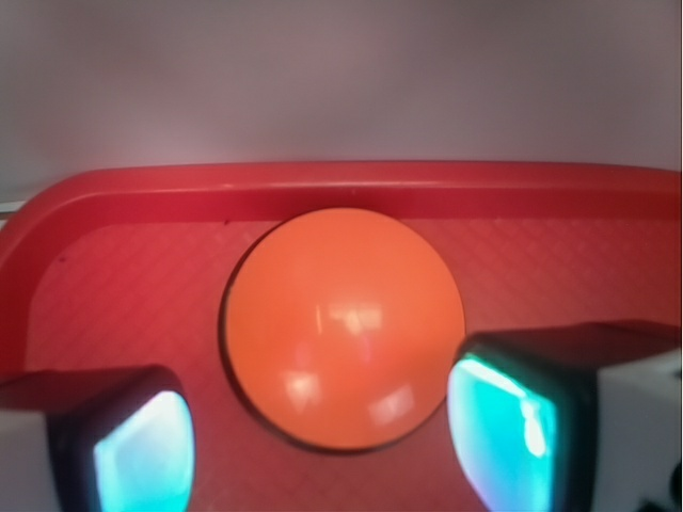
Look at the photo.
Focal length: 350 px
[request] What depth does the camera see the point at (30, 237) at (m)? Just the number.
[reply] 0.127
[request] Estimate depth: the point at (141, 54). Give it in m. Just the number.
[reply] 0.096
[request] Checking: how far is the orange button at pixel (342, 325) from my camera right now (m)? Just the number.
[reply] 0.100
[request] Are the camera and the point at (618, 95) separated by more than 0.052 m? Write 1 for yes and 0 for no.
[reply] 1
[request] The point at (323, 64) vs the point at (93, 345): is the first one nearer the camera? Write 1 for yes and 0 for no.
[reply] 1
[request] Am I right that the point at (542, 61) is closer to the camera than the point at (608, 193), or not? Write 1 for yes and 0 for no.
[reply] 1
